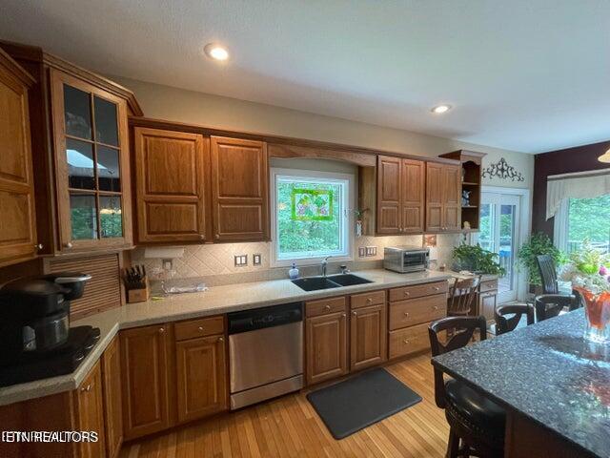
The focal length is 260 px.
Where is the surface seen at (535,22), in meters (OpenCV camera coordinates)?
(1.30, -1.17, 1.45)

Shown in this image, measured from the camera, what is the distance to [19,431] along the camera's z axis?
1131 mm

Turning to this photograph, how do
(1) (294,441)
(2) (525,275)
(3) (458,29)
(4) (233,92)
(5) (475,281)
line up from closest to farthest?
(3) (458,29), (1) (294,441), (4) (233,92), (5) (475,281), (2) (525,275)

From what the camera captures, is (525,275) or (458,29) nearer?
(458,29)

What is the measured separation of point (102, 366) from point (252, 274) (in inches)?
52.7

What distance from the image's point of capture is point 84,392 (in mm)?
1251

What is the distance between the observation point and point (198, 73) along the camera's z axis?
6.57 ft

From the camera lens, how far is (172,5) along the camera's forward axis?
134cm

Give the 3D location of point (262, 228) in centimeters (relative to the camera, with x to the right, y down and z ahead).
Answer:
(-38, 0, 229)

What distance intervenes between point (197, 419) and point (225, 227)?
4.80 feet

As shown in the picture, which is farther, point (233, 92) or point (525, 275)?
point (525, 275)

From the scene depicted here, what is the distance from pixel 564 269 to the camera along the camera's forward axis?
12.6 feet

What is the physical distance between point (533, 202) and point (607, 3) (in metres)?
4.13

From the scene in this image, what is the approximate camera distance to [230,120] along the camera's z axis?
2.43 m

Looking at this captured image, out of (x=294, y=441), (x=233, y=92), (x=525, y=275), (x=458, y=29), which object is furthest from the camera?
(x=525, y=275)

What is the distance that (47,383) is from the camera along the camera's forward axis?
3.72 ft

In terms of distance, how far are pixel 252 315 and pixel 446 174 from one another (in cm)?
292

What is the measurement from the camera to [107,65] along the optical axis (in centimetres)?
189

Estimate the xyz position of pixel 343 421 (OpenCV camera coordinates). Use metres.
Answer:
(0.29, 1.46, 1.94)

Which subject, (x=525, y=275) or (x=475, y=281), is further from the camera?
(x=525, y=275)

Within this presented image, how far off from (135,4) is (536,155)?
19.3ft

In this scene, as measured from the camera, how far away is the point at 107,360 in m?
1.48

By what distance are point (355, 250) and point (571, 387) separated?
2.17 m
